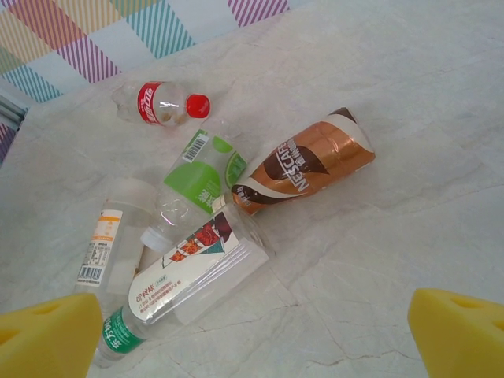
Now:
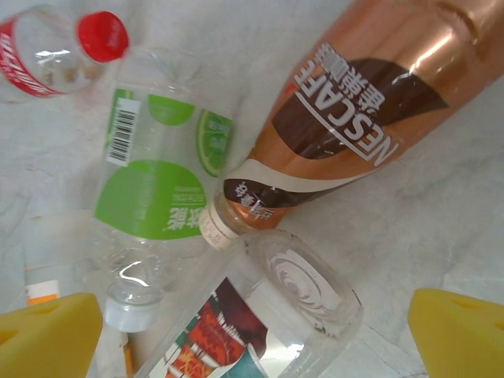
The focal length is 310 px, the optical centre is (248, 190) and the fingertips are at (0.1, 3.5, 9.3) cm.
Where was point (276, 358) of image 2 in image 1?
[231, 243]
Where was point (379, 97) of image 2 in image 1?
[303, 160]
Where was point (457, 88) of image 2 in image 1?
[334, 169]
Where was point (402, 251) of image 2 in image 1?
[305, 244]
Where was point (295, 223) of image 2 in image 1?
[261, 222]
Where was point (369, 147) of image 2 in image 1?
[296, 180]
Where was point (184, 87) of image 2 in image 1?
[231, 139]
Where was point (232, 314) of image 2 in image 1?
[219, 225]
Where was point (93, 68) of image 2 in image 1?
[180, 118]
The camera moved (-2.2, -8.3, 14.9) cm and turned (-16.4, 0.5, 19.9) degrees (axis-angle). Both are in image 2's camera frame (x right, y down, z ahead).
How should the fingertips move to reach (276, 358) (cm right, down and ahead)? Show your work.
In image 1: (231, 243)
Lens distortion: small
Corrected for the turn = (231, 243) rotated by (16.4, -0.5, -19.9) degrees = (232, 158)
Shift in y = 158 - 358 = -200 px
Pixels from centre = 158 - 190 = -32 px
Depth = (focal length * move down - pixels from centre * move ahead) / shift = (310 * (-8.3) - (-32) * 14.9) / (-200) = (-2573 - (-476.8)) / (-200) = -2096.2 / (-200) = 10.5 cm
Right of the camera = (x - centre x) * depth / focal length = (276 - 248) * 10.5 / 310 = 0.9 cm
Down from the camera = (y - centre y) * depth / focal length = (358 - 190) * 10.5 / 310 = 5.7 cm
Offset = (right, down, depth) - fingertips = (0.9, 5.7, 10.5) - (0.1, 3.5, 9.3) = (0.8, 2.2, 1.2) cm
Would the fingertips close on that exact spot? no
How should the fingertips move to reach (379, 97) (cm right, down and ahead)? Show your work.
In image 1: (303, 160)
Lens distortion: small
Corrected for the turn = (303, 160) rotated by (16.4, -0.5, -19.9) degrees = (274, 49)
Shift in x = 274 - 379 = -105 px
Pixels from centre = 274 - 248 = 26 px
Depth = (focal length * move right - pixels from centre * move ahead) / shift = (310 * (-2.2) - 26 * 14.9) / (-105) = (-682 - 387.4) / (-105) = -1069.4 / (-105) = 10.2 cm
Right of the camera = (x - centre x) * depth / focal length = (379 - 248) * 10.2 / 310 = 4.3 cm
Down from the camera = (y - centre y) * depth / focal length = (97 - 190) * 10.2 / 310 = -3.1 cm
Offset = (right, down, depth) - fingertips = (4.3, -3.1, 10.2) - (0.1, 3.5, 9.3) = (4.2, -6.6, 0.9) cm
Would the fingertips close on that exact spot? no
